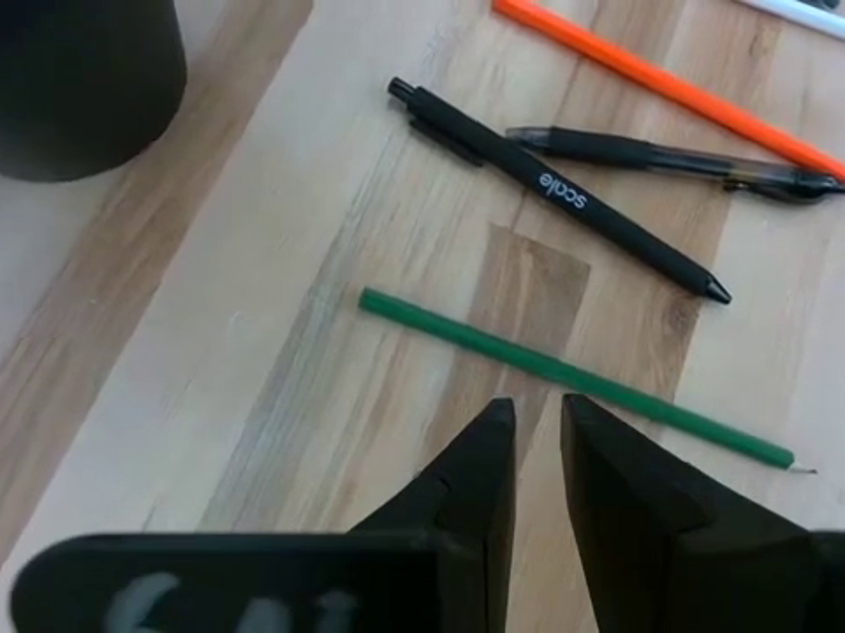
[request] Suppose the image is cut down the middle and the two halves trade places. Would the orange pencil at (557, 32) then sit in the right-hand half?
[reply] No
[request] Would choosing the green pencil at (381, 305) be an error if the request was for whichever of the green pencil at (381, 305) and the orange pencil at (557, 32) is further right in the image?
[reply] Yes
